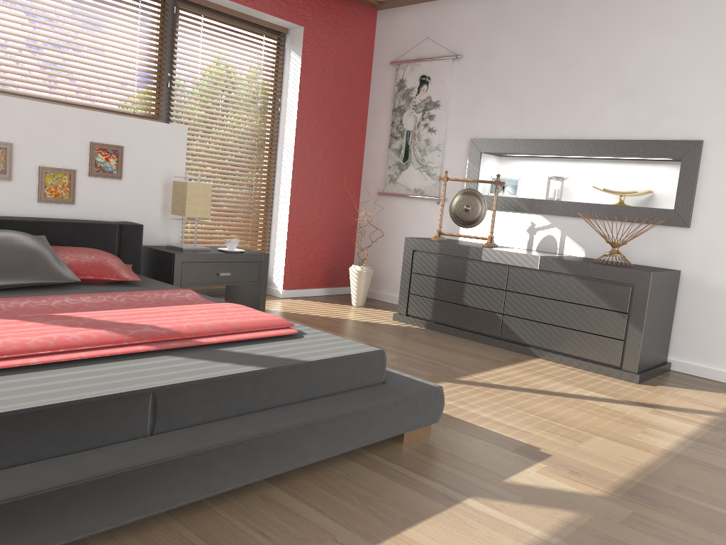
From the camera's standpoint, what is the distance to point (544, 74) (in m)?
4.33

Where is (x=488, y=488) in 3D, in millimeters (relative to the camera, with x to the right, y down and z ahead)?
(384, 663, 1930)

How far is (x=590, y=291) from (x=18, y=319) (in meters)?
2.86

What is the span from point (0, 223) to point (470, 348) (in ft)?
8.84

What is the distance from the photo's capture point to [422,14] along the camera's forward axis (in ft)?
16.5

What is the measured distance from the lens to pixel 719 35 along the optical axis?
11.8 ft

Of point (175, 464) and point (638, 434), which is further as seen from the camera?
point (638, 434)

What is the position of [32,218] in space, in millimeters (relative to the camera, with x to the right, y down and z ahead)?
(-1766, -290, 3358)

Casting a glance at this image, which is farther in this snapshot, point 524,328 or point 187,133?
point 187,133

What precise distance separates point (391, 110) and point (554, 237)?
5.97ft

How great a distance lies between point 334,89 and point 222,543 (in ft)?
13.8

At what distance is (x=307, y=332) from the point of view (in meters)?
2.44

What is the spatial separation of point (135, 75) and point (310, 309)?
198 cm

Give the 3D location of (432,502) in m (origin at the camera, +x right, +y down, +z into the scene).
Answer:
(0.20, 0.66, 1.80)

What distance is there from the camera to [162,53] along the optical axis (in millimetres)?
4194

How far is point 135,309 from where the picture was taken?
91.2 inches

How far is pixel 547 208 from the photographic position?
4.32m

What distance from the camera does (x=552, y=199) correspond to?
14.6 feet

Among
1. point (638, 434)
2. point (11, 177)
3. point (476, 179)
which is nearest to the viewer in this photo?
point (638, 434)

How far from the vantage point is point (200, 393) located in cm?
172

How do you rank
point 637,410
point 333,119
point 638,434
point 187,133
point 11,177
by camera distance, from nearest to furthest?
point 638,434 < point 637,410 < point 11,177 < point 187,133 < point 333,119

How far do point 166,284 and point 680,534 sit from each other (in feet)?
8.20

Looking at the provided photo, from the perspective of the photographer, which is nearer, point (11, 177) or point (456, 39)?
point (11, 177)
